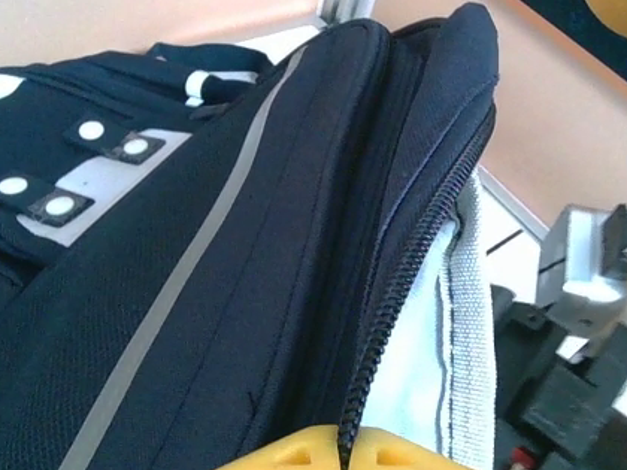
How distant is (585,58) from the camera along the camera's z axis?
1.566 ft

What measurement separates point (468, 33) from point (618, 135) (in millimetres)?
388

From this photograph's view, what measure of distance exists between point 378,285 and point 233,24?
53.8 centimetres

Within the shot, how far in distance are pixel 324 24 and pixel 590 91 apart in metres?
0.291

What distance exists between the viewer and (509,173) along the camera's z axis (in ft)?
1.854

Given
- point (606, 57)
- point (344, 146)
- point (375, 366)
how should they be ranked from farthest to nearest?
point (606, 57)
point (344, 146)
point (375, 366)

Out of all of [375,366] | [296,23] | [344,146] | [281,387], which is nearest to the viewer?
[375,366]

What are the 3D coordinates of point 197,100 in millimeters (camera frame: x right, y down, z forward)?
(-78, -91, 405)

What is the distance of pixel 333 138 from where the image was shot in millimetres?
193

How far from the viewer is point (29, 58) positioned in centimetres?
47.3

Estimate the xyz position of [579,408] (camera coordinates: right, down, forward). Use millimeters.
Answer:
(70, 45, 151)

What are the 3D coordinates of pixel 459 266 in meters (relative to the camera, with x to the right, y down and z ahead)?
(0.032, 0.007, 0.127)

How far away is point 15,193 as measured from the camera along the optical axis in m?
0.334

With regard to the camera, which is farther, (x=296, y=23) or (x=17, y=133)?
(x=296, y=23)

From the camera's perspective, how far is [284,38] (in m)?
0.584

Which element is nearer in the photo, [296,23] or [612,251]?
[612,251]

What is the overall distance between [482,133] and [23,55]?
0.449 meters

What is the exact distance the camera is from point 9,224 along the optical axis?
322mm

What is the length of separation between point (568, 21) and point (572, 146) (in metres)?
0.105

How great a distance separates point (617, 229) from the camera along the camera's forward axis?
205 millimetres

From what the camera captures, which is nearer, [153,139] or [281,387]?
[281,387]

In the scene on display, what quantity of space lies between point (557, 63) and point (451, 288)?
0.442 meters

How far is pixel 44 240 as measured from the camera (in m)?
0.317
